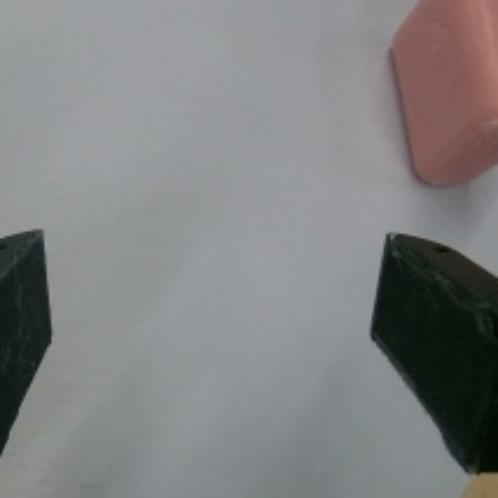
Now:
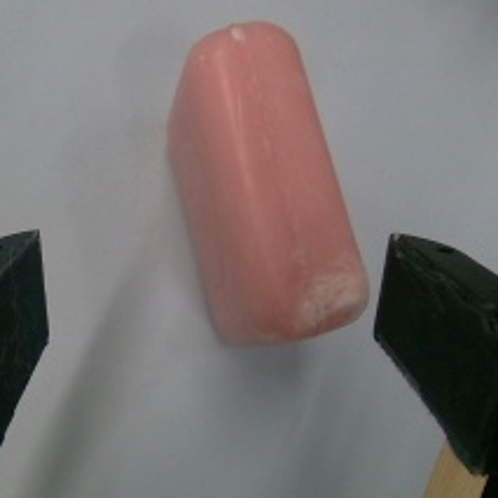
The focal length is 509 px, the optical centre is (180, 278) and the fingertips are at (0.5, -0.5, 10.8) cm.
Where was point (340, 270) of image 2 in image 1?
out of view
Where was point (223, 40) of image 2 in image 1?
out of view
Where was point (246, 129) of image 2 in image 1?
[490, 1]
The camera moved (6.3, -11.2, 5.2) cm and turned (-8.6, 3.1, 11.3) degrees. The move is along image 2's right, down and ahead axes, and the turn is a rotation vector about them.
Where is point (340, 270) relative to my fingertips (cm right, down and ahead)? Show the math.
Match in image 1: out of view, so can't triangulate
Depth: about 11.4 cm
Right of the camera = (x - centre x) * depth / focal length = (340 - 180) * 11.4 / 509 = 3.6 cm
Down from the camera = (y - centre y) * depth / focal length = (270 - 278) * 11.4 / 509 = -0.2 cm
Offset = (right, down, depth) - fingertips = (3.6, -0.2, 11.4) - (0.5, -0.5, 10.8) = (3.1, 0.3, 0.6) cm
Between the fingers? maybe
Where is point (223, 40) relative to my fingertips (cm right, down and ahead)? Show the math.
Match in image 1: out of view, so can't triangulate
Depth: about 12.1 cm
Right of the camera = (x - centre x) * depth / focal length = (223 - 180) * 12.1 / 509 = 1.0 cm
Down from the camera = (y - centre y) * depth / focal length = (40 - 278) * 12.1 / 509 = -5.7 cm
Offset = (right, down, depth) - fingertips = (1.0, -5.7, 12.1) - (0.5, -0.5, 10.8) = (0.5, -5.2, 1.3) cm
Between the fingers? no
